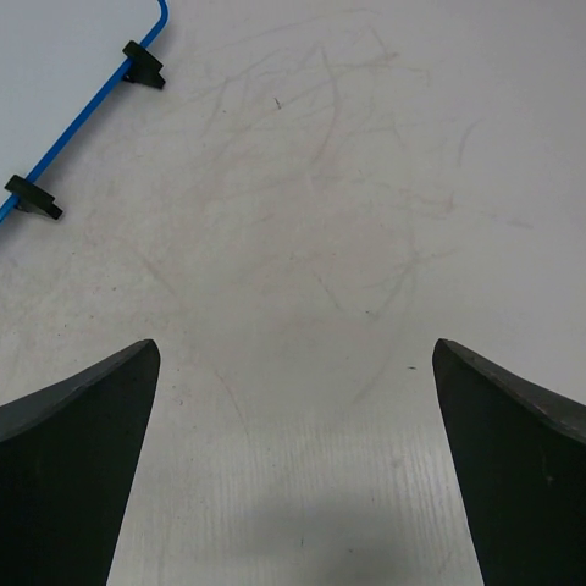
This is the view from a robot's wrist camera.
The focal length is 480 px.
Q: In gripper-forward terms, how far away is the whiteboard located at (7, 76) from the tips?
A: 27.0 centimetres.
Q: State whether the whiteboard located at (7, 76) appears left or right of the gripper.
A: Left.
